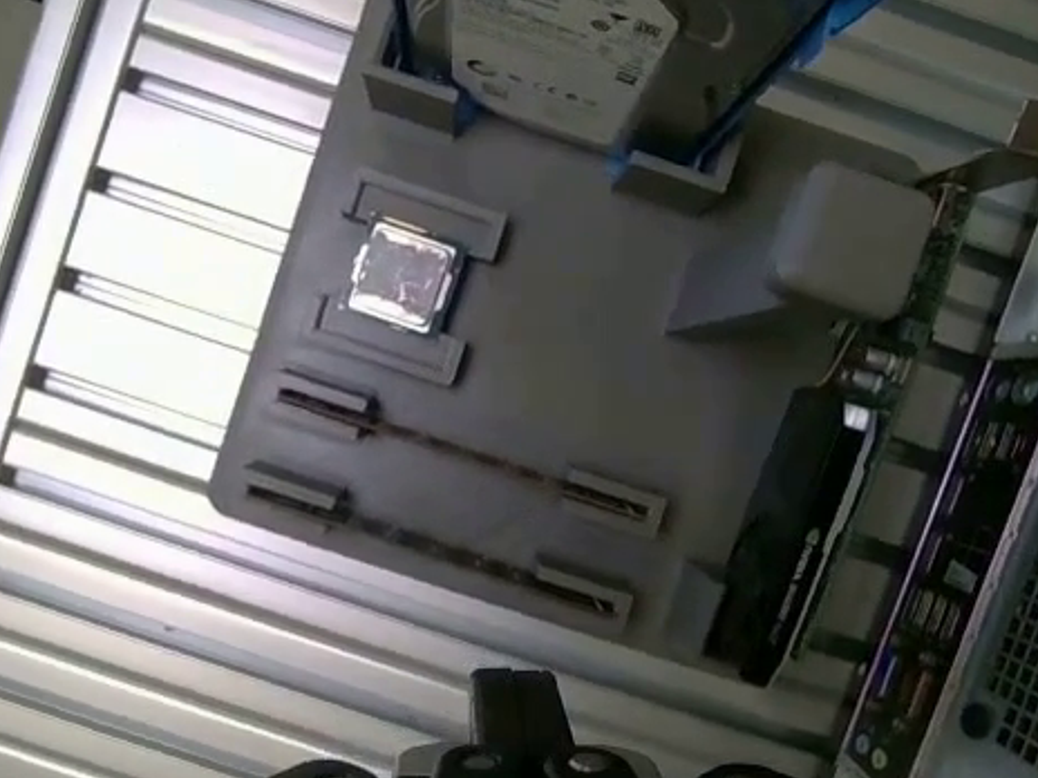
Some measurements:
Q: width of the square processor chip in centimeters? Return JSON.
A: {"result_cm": 4}
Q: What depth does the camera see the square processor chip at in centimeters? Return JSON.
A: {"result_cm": 31}
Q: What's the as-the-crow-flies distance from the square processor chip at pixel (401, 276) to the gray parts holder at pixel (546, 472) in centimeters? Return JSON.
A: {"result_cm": 9}
